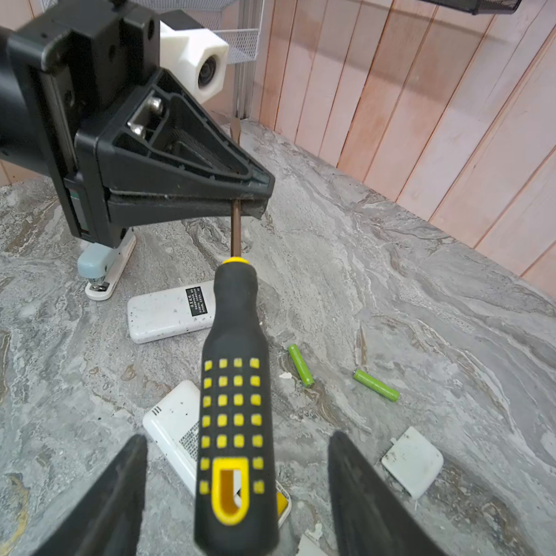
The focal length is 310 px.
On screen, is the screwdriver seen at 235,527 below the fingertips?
Yes.
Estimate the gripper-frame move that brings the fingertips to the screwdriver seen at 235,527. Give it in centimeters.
Estimate: 0.1 centimeters to the right, 0.6 centimeters down and 1.7 centimeters back.
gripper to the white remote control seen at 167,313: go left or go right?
Left, no doubt.
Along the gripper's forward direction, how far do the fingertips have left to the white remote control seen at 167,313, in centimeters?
Still 21.7 centimeters.
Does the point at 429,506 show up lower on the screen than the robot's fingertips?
Yes.
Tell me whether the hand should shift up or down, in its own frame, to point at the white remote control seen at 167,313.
For pointing at the white remote control seen at 167,313, the required vertical shift in the end effector's frame is down.
